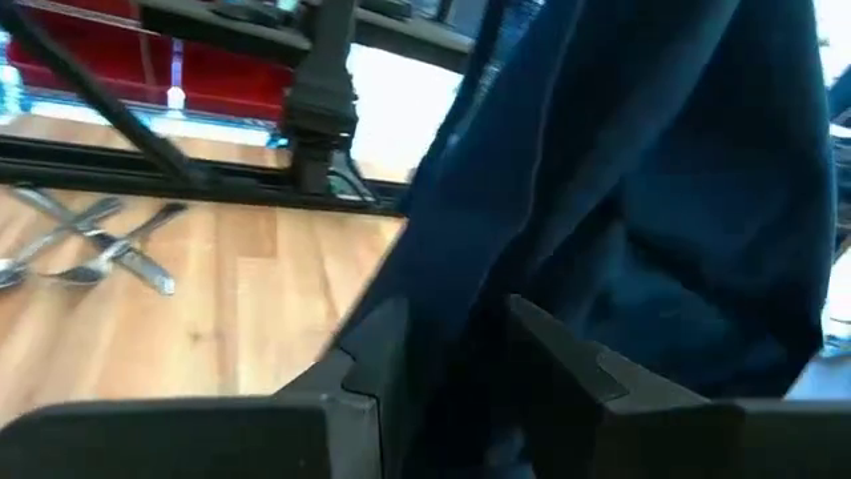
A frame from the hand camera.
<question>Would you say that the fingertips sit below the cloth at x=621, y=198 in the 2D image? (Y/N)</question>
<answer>Y</answer>
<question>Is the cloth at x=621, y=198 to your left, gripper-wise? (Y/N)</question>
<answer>N</answer>
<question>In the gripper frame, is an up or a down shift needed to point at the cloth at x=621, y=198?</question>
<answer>up</answer>
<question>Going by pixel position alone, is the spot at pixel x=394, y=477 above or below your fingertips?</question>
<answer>below</answer>
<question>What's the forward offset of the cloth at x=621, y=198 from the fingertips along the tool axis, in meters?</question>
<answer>0.038</answer>
